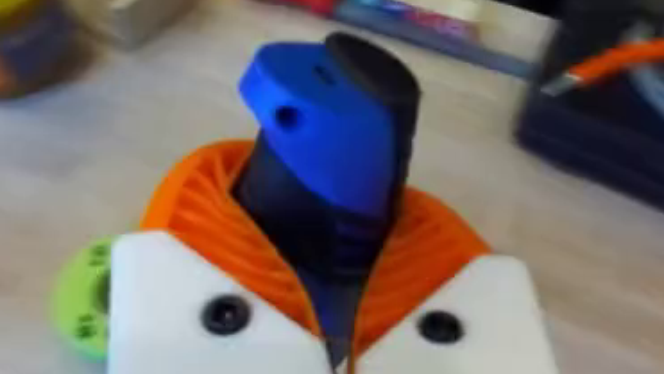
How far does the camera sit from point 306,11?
2.073ft

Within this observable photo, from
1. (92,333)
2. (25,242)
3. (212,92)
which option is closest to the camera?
(92,333)

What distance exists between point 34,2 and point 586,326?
0.472m

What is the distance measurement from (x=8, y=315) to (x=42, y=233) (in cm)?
6.3

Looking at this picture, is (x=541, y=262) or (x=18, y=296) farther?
(x=541, y=262)

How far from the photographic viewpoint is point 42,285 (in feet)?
1.526

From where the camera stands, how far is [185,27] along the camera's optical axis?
0.608 meters

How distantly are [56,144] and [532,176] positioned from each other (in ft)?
1.281

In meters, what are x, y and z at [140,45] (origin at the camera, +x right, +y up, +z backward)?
(-0.175, 0.129, -0.590)

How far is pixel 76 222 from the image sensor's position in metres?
0.493

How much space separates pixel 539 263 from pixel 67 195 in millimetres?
365

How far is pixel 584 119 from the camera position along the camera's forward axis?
1.652ft

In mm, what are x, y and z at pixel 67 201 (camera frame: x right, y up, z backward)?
(-202, -11, -501)

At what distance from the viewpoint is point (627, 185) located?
0.524 metres

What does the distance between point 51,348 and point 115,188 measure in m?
0.127

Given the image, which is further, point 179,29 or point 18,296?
point 179,29

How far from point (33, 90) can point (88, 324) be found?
0.227 m

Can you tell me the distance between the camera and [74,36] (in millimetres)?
592

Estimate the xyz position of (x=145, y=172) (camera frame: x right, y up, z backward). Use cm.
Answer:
(-14.8, 1.2, -52.0)

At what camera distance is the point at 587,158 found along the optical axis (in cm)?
52.2

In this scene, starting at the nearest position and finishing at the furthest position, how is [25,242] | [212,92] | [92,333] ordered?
[92,333], [25,242], [212,92]

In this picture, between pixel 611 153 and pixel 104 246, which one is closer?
pixel 104 246

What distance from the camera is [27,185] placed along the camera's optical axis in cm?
50.7
